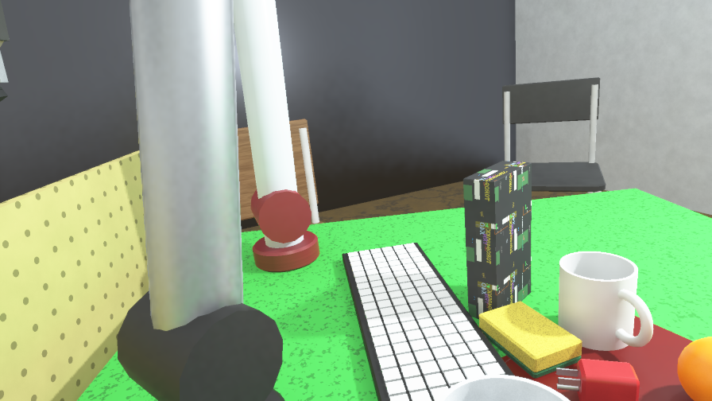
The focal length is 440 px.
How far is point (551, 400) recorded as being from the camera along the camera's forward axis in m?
0.257

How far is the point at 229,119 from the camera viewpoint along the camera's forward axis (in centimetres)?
30.8

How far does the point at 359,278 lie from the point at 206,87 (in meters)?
0.403

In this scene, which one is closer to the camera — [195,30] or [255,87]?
[195,30]

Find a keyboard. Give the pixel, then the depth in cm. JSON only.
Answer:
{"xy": [415, 325], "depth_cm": 50.2}

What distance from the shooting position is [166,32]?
27.6cm

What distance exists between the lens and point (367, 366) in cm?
47.0

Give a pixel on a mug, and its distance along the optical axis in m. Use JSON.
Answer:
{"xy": [601, 301], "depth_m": 0.437}

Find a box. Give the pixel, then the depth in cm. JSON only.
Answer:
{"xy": [498, 235], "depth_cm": 48.9}

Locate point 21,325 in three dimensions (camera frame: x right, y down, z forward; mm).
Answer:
(-394, 147, 518)

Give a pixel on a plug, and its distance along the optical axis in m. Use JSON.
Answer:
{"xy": [601, 380], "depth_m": 0.367}

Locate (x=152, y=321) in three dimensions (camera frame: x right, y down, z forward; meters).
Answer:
(-0.149, 0.089, 0.322)

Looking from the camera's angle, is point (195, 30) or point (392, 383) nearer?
point (195, 30)

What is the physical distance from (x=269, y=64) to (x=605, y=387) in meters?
0.573

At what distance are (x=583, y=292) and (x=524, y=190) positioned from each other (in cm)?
13.5

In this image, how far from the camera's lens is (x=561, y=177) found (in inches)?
75.29

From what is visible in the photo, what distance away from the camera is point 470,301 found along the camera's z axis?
1.746 ft

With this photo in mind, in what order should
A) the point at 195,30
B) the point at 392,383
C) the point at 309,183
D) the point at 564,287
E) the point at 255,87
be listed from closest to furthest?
1. the point at 195,30
2. the point at 392,383
3. the point at 564,287
4. the point at 255,87
5. the point at 309,183

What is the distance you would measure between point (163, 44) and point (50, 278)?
1.483ft

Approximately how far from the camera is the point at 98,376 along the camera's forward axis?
0.504m

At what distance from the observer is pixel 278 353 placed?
34.3 cm
